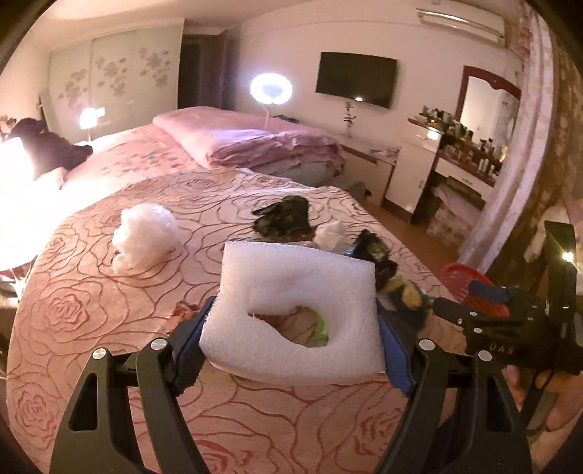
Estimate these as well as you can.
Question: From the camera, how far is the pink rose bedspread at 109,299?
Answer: The camera is 179 mm from the pink rose bedspread at 109,299.

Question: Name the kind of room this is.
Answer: A bedroom

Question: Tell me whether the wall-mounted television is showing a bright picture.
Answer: No, its screen is dark.

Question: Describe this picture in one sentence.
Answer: A bedroom with a rose-patterned pink bedspread holding several bundled white and dark items, seen past a rounded white object and black gripper parts, with lamps, a wall-mounted TV and a mirrored dresser behind.

